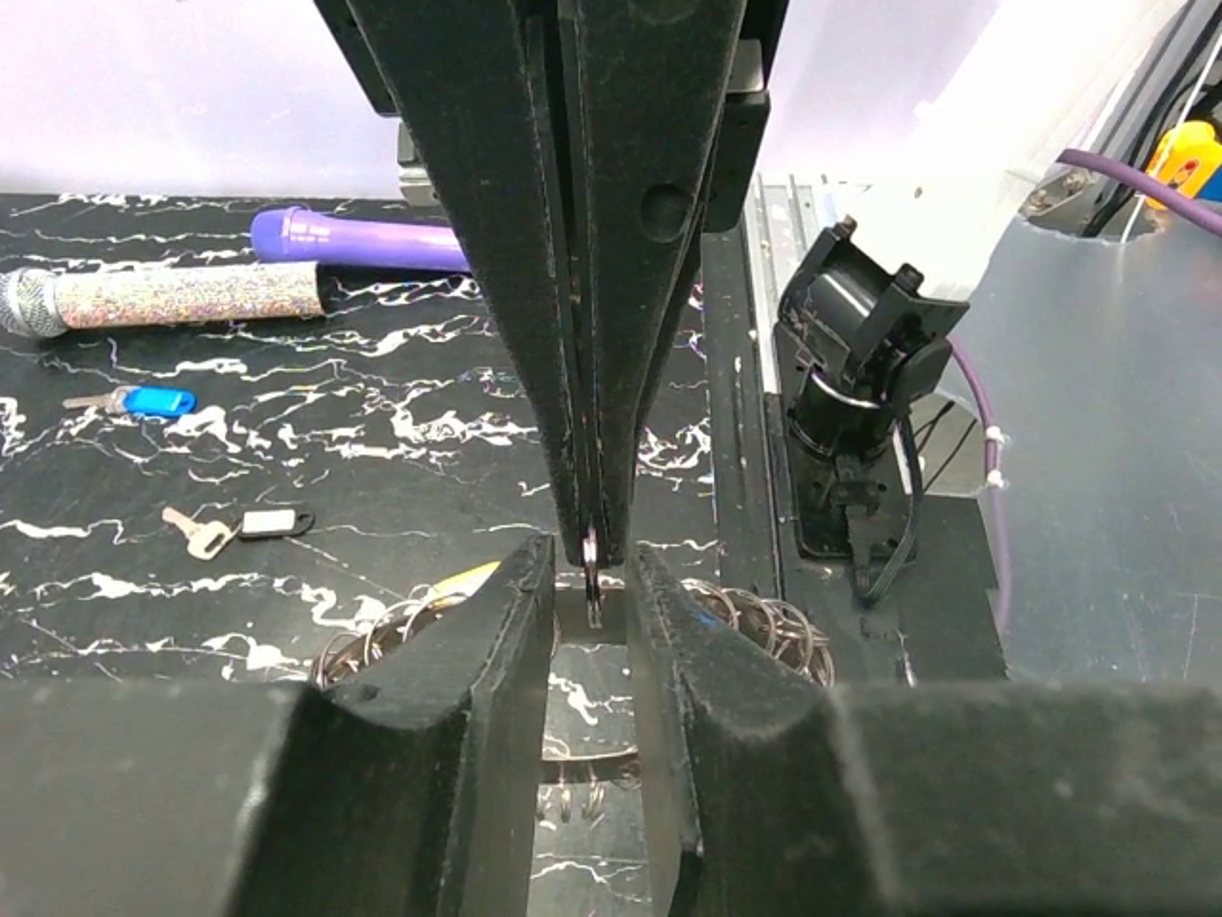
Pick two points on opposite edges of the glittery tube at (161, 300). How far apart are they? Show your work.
True span ≈ 4.5 cm
Edges: (160, 264), (162, 325)
Apparent span = sqrt((162 - 160)^2 + (325 - 264)^2) = 61 px
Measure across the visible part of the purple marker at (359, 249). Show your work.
True span ≈ 3.5 cm
Edges: (358, 266), (361, 220)
Apparent span = sqrt((361 - 358)^2 + (266 - 220)^2) = 46 px
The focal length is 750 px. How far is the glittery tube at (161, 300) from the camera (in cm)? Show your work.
Distance from the camera = focal length * true span / apparent span = 750 * 4.5 / 61 = 55.3 cm
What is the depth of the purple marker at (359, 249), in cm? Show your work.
Distance from the camera = focal length * true span / apparent span = 750 * 3.5 / 46 = 57.1 cm
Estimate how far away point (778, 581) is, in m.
0.443
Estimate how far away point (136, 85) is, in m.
0.621
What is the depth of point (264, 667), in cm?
40.7
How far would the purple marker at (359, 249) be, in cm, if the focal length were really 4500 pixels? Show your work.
Distance from the camera = focal length * true span / apparent span = 4500 * 3.5 / 46 = 342.4 cm
